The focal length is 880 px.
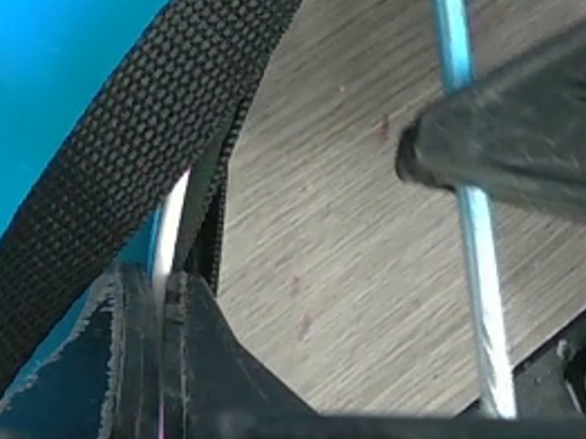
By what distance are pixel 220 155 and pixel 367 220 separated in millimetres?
168

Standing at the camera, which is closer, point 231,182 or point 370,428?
point 370,428

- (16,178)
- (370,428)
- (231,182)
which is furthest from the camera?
(231,182)

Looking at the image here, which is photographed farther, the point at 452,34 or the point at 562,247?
the point at 562,247

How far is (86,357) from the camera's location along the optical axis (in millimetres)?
101

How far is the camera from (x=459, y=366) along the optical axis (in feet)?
1.121

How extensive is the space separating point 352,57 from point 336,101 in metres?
0.016

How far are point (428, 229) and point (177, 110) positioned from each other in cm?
19.7

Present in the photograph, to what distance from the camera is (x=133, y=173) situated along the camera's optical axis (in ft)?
0.456

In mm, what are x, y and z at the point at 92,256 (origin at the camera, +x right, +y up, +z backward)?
(-33, -6, -142)

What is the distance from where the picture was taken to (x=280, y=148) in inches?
11.40

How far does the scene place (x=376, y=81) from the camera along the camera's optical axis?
0.303 meters

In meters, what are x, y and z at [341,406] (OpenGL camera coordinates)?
(0.016, -0.066, -0.319)

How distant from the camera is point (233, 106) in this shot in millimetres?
144

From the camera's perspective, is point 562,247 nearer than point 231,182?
No

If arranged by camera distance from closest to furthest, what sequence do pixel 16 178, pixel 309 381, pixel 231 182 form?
1. pixel 16 178
2. pixel 231 182
3. pixel 309 381

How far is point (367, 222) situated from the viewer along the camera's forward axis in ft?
1.020

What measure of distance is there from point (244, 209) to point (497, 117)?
0.113 meters

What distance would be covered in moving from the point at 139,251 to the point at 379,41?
7.03 inches

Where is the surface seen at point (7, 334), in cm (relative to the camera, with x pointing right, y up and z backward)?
(-5.0, -2.0, -15.1)

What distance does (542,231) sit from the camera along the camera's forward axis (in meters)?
0.349

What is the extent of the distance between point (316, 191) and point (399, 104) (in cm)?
4.3

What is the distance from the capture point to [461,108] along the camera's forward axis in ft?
0.631
